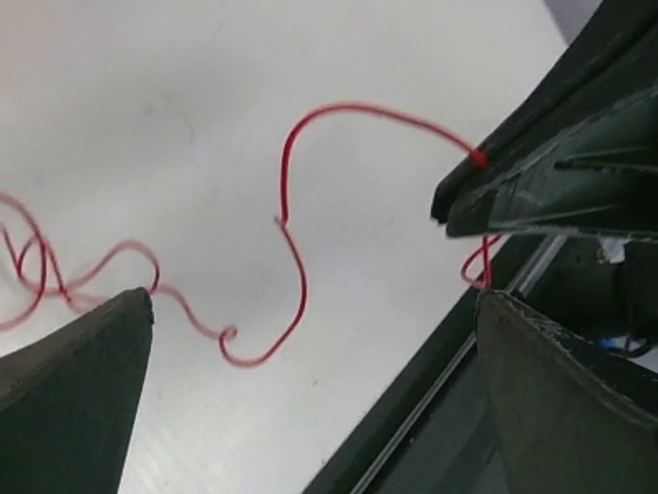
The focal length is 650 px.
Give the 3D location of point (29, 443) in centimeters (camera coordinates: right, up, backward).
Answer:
(-4.1, -2.7, -8.8)

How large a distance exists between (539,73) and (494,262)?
0.23 metres

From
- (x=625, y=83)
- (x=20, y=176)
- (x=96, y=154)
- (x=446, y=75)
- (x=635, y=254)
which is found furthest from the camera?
(x=446, y=75)

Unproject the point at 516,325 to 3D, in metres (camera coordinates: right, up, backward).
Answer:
(0.035, -0.015, -0.124)

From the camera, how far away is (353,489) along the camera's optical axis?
1.315 feet

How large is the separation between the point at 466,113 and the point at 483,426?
0.26 m

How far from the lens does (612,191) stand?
18.9cm

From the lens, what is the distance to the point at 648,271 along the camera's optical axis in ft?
1.62

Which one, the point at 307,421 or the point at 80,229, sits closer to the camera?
the point at 80,229

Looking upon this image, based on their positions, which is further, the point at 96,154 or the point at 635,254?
the point at 635,254

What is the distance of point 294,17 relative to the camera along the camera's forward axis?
1.467 feet

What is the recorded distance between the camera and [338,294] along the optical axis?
0.42m

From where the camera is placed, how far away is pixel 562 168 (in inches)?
7.12

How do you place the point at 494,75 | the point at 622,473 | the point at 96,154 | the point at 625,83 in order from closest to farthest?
1. the point at 622,473
2. the point at 625,83
3. the point at 96,154
4. the point at 494,75

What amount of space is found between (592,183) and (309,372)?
9.75 inches

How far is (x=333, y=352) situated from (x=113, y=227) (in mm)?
158

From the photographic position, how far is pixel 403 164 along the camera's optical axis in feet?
1.61

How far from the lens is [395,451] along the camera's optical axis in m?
0.43

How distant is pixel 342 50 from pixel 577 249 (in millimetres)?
297

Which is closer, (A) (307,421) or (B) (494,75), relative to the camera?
(A) (307,421)

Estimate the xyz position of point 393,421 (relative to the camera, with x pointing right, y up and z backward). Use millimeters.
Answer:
(42, -116, -433)

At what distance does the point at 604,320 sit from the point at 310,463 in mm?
278

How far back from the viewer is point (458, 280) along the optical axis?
0.50 m
